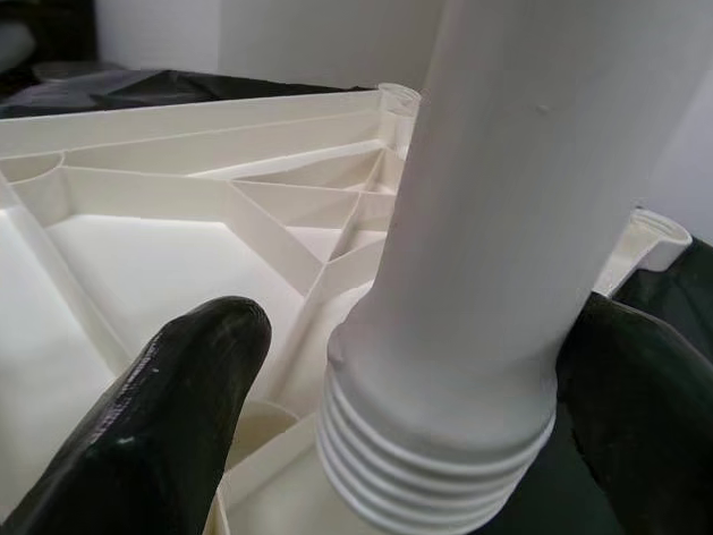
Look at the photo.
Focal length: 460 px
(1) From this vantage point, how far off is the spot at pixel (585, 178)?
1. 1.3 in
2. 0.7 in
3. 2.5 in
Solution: 3
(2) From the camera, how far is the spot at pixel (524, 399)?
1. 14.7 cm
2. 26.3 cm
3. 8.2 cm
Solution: 3
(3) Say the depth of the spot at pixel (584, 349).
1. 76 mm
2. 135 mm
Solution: 1
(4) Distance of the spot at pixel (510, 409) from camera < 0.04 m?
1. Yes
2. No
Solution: 2
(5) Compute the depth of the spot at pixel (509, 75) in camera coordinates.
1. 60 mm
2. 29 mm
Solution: 1
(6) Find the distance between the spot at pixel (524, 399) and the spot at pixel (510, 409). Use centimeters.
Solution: 0.4 cm
